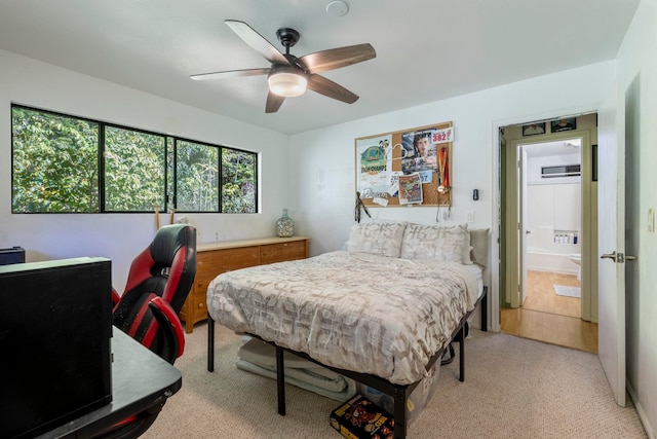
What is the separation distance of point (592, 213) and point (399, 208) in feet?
6.69

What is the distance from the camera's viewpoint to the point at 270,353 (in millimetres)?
2168

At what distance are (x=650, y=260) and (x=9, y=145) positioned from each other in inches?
172

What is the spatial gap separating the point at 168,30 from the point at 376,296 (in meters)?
2.23

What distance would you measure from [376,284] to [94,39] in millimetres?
2633

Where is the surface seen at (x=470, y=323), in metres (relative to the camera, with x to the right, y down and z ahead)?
(1.49, 1.09, 3.14)

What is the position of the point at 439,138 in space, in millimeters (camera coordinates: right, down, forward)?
(1245, -907, 3355)

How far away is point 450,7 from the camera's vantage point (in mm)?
1842

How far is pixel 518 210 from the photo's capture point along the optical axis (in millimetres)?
3756

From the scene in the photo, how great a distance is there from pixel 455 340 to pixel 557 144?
14.4ft

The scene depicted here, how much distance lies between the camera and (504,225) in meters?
3.76

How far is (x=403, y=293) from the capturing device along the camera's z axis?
5.45ft

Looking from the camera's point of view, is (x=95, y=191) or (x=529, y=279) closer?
(x=95, y=191)

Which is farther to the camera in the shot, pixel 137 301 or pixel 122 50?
pixel 122 50

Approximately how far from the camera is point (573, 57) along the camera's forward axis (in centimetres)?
243

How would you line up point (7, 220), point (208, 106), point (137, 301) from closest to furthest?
1. point (137, 301)
2. point (7, 220)
3. point (208, 106)

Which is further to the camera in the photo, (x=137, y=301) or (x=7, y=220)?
(x=7, y=220)

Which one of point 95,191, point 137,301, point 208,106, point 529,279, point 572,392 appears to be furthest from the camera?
point 529,279

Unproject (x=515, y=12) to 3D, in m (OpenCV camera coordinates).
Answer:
(1.18, -1.30, 1.89)

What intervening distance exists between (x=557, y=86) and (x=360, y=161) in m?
2.11

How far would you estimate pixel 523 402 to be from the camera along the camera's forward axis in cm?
188

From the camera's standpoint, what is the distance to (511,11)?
6.18ft

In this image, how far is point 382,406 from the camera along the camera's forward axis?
173 centimetres
